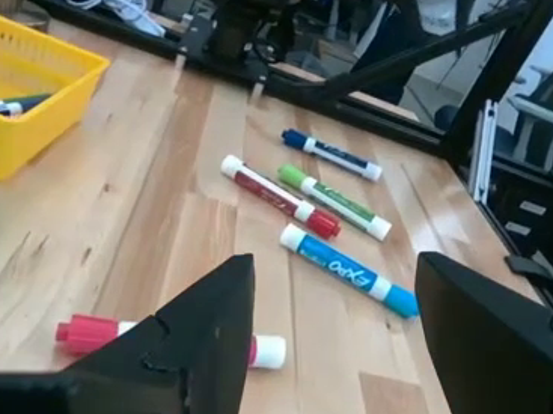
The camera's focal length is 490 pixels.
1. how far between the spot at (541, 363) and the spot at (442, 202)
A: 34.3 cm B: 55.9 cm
B
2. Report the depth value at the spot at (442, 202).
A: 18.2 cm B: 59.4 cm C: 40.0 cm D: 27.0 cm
B
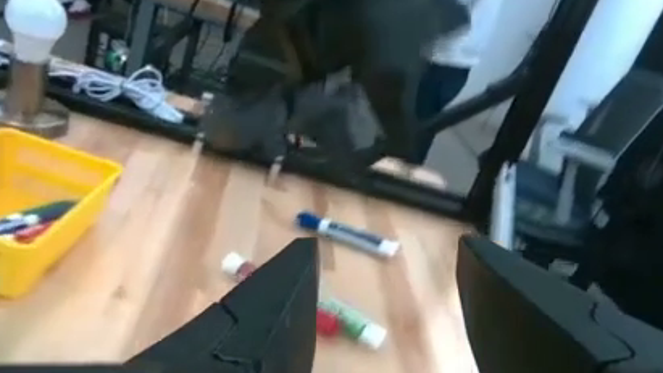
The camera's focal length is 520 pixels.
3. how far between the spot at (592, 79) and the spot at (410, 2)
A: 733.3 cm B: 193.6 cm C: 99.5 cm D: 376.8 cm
D
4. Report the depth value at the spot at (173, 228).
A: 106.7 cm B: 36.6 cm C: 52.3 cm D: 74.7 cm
C
